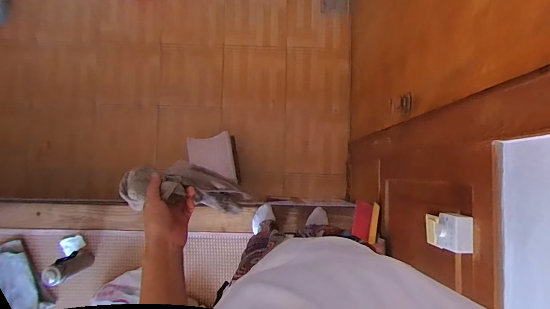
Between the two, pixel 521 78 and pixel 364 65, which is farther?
pixel 364 65

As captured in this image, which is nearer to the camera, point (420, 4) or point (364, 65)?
point (420, 4)

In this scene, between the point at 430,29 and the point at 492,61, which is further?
the point at 430,29

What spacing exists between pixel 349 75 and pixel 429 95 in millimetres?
1041

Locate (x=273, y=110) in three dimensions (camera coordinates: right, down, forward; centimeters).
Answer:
(-0.9, -26.1, 203.2)

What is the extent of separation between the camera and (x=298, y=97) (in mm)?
2027

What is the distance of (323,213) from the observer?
1.43 m

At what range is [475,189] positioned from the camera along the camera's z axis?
2.619 feet

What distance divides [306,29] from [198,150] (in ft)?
3.29

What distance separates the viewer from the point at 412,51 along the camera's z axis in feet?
3.90

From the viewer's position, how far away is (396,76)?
131.2 cm

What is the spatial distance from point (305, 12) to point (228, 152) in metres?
1.02

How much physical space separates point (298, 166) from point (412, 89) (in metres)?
0.94

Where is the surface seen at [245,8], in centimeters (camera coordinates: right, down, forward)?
(-17.8, -87.4, 207.7)

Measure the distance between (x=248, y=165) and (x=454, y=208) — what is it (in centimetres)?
129.5

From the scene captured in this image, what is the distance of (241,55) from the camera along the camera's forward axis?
6.833ft

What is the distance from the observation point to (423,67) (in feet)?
3.60

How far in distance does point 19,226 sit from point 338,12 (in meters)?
1.93

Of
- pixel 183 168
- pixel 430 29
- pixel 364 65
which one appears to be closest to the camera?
pixel 183 168

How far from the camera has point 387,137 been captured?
1.40m

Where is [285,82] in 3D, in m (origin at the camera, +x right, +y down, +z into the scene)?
(0.061, -0.426, 2.049)

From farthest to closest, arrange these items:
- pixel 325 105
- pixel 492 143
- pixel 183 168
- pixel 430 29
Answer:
pixel 325 105 > pixel 430 29 > pixel 492 143 > pixel 183 168

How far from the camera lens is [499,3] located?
0.75 meters
